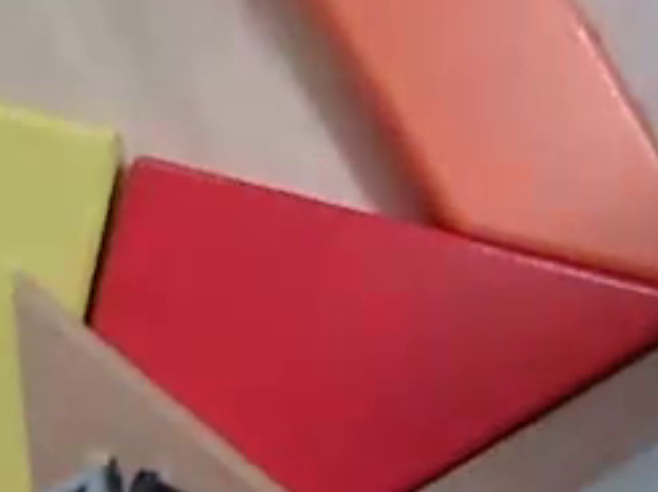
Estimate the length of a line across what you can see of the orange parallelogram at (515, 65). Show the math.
Real size ~ 2.6 cm
Opposite edges: (388, 144), (585, 23)
Size in pixels = sqrt((585 - 388)**2 + (144 - 23)**2) = 231 px
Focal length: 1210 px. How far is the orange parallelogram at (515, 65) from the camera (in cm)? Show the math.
Distance from the camera = focal length * real size / size in pixels = 1210 * 2.6 / 231 = 13.6 cm
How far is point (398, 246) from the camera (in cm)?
13.6
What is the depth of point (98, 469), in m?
0.123
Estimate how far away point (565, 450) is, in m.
0.138
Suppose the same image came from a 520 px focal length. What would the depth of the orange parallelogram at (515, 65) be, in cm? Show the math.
Distance from the camera = focal length * real size / size in pixels = 520 * 2.6 / 231 = 5.9 cm
